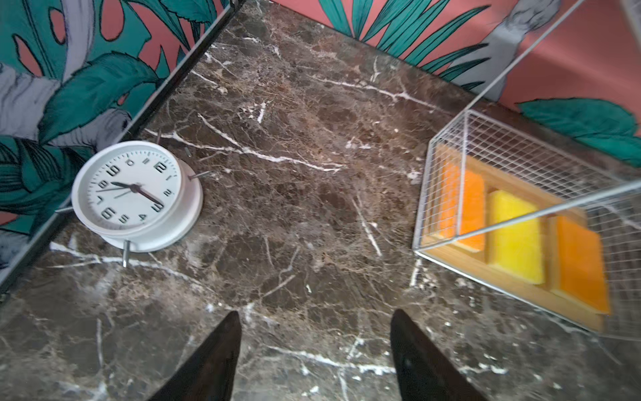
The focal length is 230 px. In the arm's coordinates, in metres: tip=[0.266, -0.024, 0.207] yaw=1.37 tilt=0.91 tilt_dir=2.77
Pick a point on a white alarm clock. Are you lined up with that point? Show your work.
White alarm clock: at (131, 194)
Where the gripper would land if lowered straight down: (276, 310)
Gap right in the picture ~ -0.164 m
Gap up in the picture ~ 0.108 m
Picture right, in the arm's axes = (cos(yaw), sin(yaw)) = (cos(1.37), sin(1.37)) = (0.199, 0.980)
Picture up, in the arm's axes = (-sin(yaw), cos(yaw)) = (-0.980, 0.199)
Move = gap right * picture right + gap up * picture up = -0.164 * (0.199, 0.980) + 0.108 * (-0.980, 0.199) = (-0.138, -0.139) m
Goal = tip + move = (0.266, -0.024) + (-0.138, -0.139) = (0.128, -0.163) m
Length of the move = sqrt((-0.138)**2 + (-0.139)**2) = 0.196 m
Lined up (within 0.02 m)? 0.196 >= 0.02, so no
